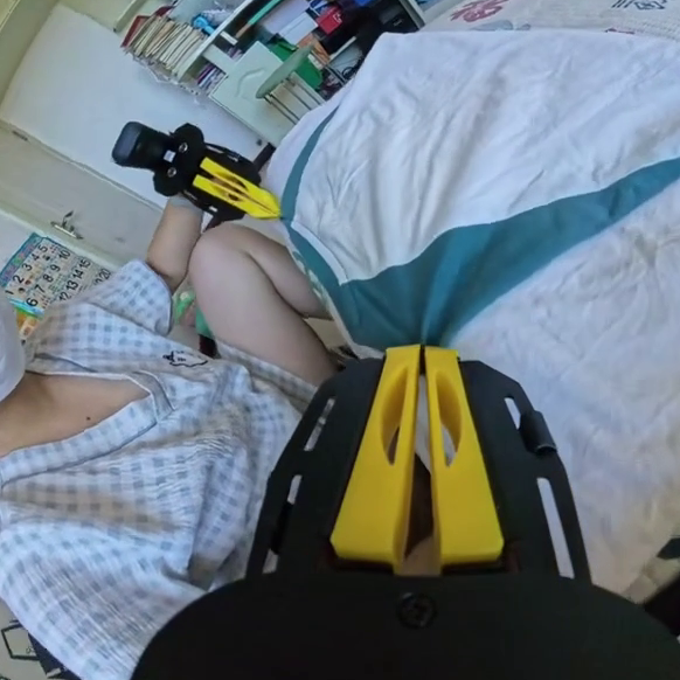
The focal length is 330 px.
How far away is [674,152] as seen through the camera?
0.12m

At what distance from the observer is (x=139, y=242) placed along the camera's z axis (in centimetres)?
196.2

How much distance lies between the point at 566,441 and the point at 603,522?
0.155ft

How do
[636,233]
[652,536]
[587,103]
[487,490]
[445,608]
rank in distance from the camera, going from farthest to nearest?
[587,103], [636,233], [652,536], [487,490], [445,608]

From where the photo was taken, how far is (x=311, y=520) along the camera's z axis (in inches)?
2.54

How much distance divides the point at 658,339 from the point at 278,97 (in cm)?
200.9

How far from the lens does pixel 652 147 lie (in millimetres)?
131

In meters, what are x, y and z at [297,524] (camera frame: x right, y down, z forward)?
(-0.011, 0.038, 0.064)

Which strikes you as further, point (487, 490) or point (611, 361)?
point (611, 361)

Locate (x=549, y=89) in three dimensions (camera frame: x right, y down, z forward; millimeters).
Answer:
(170, -230, 204)

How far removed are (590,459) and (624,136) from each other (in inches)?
8.69

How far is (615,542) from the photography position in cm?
10.2

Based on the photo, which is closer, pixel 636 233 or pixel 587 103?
pixel 636 233

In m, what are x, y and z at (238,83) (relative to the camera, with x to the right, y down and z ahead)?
(-0.658, -1.441, 1.560)

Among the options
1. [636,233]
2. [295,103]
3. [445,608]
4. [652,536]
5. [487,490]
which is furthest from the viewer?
[295,103]

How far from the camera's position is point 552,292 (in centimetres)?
16.2

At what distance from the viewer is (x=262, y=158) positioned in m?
2.39

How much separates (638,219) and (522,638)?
0.21 meters

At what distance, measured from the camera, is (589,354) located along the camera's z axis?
13.8cm

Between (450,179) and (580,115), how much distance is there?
0.399 ft

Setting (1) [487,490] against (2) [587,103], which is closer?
(1) [487,490]

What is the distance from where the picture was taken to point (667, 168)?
12.1 centimetres
